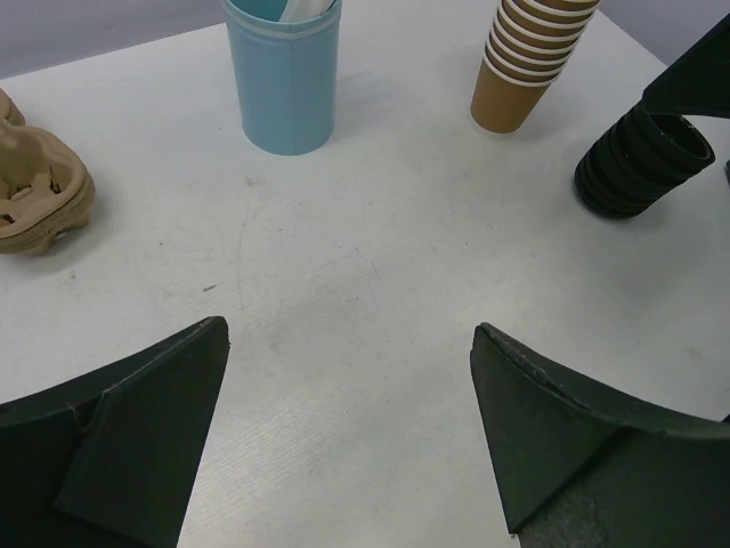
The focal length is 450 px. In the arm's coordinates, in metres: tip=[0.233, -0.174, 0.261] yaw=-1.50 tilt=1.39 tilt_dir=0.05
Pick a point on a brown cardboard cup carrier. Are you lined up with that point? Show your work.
Brown cardboard cup carrier: pixel (40, 194)
Going straight down, the gripper lands at: (323, 446)
Error right in the image: about -0.264 m
Error up in the image: about 0.195 m
Image right, in the arm's axes = (cos(yaw), sin(yaw)) = (cos(-1.50), sin(-1.50)) = (0.071, -0.997)
Image up, in the arm's axes = (-sin(yaw), cos(yaw)) = (0.997, 0.071)
Move = error right * image right + error up * image up = -0.264 * (0.071, -0.997) + 0.195 * (0.997, 0.071) = (0.176, 0.277) m
Target = tip + move = (0.233, -0.174) + (0.176, 0.277) = (0.409, 0.103) m
Distance to move = sqrt(0.176^2 + 0.277^2) = 0.328 m
Lined up (within 0.02 m)? 0.328 >= 0.02, so no
